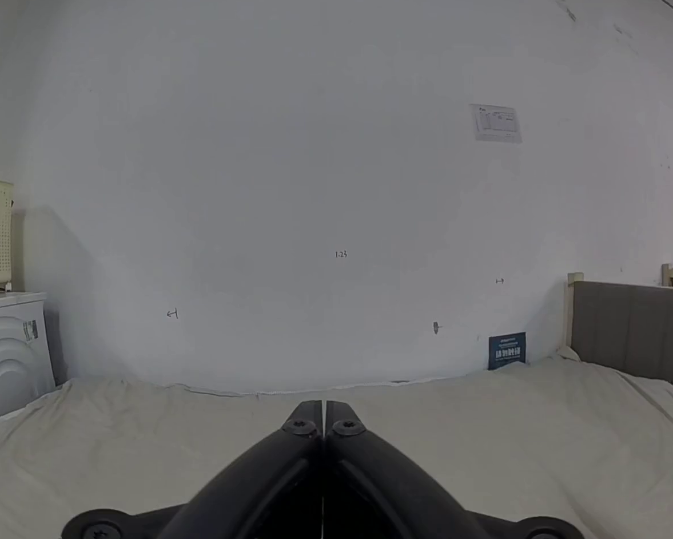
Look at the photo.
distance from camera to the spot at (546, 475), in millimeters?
approx. 464 mm
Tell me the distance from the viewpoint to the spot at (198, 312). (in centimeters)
approx. 112.9 cm
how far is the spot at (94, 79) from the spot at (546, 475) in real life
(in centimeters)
approx. 211.6 cm
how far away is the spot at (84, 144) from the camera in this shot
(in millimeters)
approx. 1094 mm
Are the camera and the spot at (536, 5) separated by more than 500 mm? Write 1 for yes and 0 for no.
1
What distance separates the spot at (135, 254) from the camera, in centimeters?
approx. 111.7 cm
